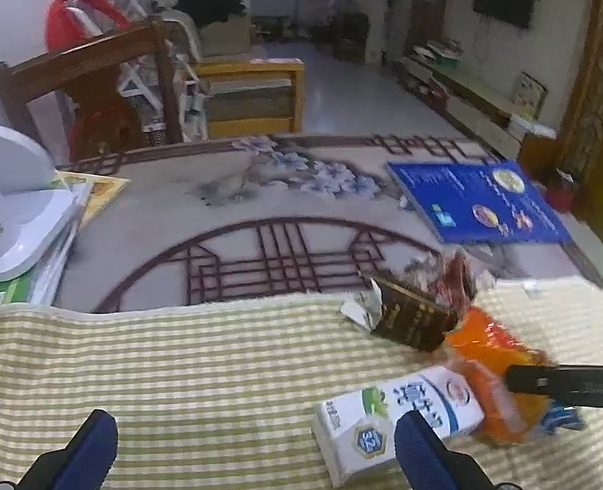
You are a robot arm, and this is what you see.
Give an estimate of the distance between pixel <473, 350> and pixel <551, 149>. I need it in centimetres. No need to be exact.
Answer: Estimated: 276 centimetres.
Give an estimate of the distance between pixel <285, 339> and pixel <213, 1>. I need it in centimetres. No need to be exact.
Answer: Estimated: 341 centimetres.
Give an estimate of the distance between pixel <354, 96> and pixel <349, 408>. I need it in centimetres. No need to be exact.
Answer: Estimated: 343 centimetres.
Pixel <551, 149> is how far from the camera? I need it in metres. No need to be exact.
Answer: I'd estimate 2.25 metres.
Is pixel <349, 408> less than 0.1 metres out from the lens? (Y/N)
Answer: N.
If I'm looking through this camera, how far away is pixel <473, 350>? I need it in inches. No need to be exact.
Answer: Maybe 9 inches.
